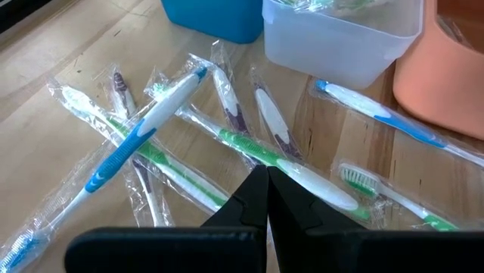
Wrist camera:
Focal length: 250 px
how far is the green-bristled toothbrush at (358,177) away from the gripper tips
[centimeters] Tell me briefly.
roughly 10.1 centimeters
Relative to my fingertips, how far to the side is the blue-bristled toothbrush at (349,97), in centimeters? Reply in plain English.
8.5 centimeters to the right to line up with the blue-bristled toothbrush at (349,97).
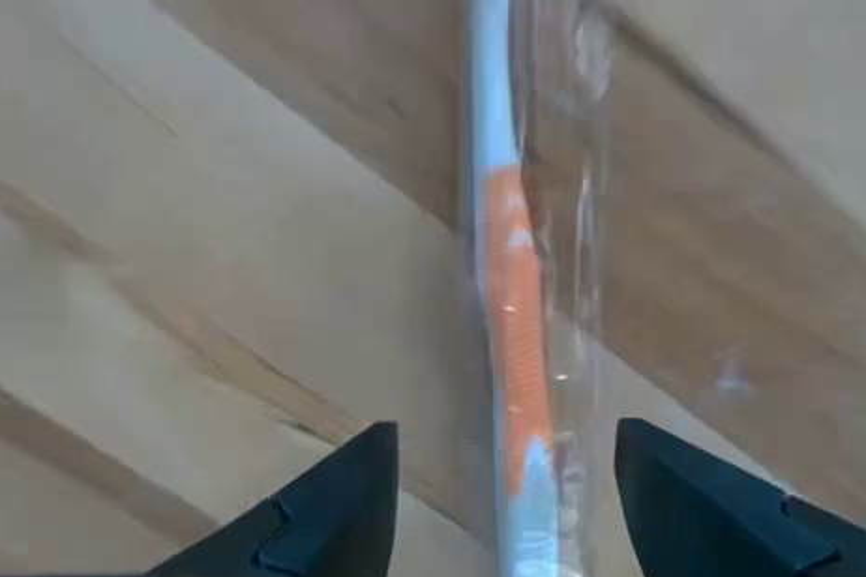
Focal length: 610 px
how far is the toothbrush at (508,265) away from the gripper tips
[centimeters] Tell me briefly.
roughly 3.1 centimeters
